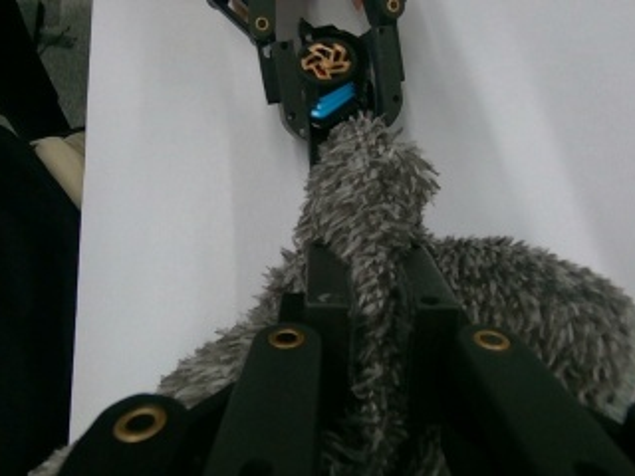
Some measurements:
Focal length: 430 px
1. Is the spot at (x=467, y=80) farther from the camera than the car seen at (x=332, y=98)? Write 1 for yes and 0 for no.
1
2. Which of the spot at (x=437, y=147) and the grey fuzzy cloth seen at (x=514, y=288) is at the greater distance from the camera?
spot at (x=437, y=147)
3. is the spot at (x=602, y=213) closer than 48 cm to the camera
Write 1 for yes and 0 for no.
1
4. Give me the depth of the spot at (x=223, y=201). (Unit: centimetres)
20
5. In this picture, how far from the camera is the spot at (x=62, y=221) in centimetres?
30
